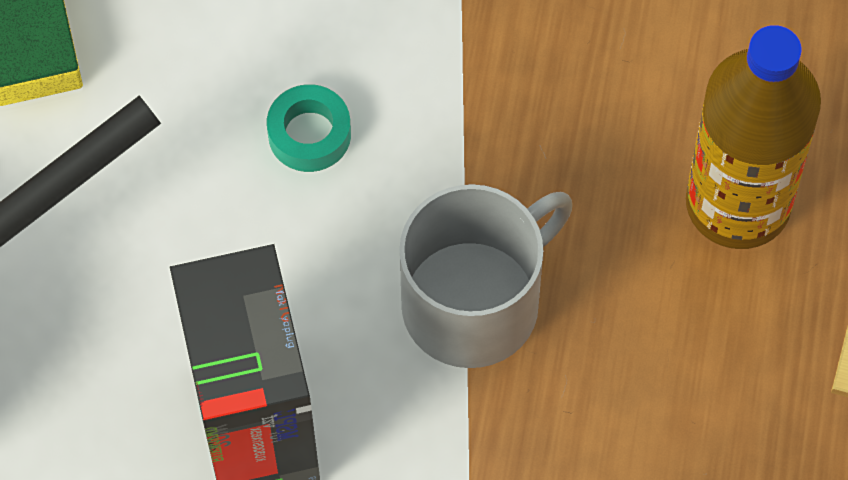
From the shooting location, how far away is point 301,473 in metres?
1.65

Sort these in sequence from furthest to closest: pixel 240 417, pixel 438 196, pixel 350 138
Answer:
pixel 350 138, pixel 438 196, pixel 240 417

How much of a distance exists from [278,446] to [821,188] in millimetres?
409

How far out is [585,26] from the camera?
70.99 inches

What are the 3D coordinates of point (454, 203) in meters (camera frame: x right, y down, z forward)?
(0.019, -0.023, 1.676)

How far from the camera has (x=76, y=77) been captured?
176.9cm

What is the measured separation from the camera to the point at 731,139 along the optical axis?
160.7cm

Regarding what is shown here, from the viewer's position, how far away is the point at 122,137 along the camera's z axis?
1.64m

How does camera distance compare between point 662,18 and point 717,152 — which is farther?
point 662,18

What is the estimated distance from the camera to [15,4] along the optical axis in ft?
5.82

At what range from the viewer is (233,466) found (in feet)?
5.27

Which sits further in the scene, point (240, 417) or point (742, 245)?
point (742, 245)

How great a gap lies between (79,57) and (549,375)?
0.38 meters

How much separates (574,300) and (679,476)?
13.3cm

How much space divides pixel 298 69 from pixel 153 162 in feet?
0.38

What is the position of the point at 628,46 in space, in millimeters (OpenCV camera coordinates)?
(136, -128, 1797)

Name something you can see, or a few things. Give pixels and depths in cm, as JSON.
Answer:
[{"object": "bottle", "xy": [753, 141], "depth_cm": 160.1}, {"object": "box", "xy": [247, 366], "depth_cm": 154.0}]

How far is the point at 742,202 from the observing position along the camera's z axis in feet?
5.49
